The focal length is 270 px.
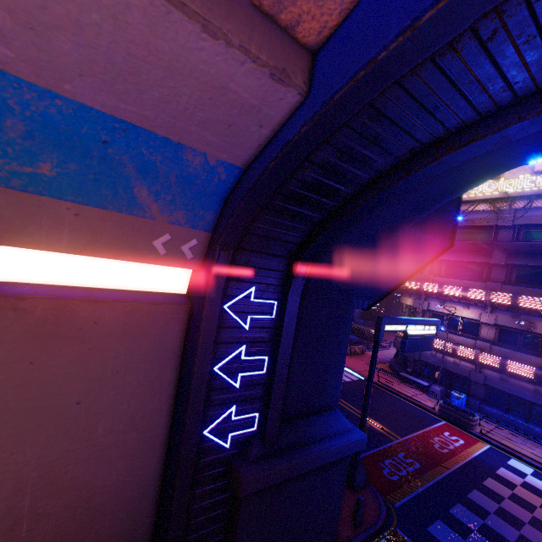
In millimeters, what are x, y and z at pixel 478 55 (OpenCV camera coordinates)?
(2153, -2241, 2818)

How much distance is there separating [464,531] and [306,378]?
32.1ft

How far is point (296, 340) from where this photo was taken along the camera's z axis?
736cm

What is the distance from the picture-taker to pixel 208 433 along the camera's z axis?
6109 mm

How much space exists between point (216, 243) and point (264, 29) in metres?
3.30

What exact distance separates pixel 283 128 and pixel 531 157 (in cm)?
517

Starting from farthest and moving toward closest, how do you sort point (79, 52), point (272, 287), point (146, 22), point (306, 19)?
point (272, 287), point (306, 19), point (79, 52), point (146, 22)

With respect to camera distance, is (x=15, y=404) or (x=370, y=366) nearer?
(x=15, y=404)

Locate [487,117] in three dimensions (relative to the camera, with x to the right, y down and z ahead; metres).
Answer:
(2.89, -2.06, 3.62)

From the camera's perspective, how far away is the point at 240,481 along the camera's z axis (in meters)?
5.98

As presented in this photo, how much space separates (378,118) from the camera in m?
3.67

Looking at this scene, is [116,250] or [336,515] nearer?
[116,250]

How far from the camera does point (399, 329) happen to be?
40.6 feet

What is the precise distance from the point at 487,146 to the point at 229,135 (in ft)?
12.0

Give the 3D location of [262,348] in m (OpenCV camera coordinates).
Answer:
(-0.22, 1.91, 6.68)

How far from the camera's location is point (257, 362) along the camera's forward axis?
21.8 feet

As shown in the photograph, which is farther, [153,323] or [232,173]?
[153,323]

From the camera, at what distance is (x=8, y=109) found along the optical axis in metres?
3.17

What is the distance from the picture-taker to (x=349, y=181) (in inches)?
195

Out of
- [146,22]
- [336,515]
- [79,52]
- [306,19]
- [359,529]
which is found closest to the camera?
[146,22]

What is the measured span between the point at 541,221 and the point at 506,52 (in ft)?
78.0

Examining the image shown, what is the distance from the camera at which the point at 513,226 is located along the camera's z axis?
20891 millimetres

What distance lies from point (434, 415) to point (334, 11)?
79.3 ft
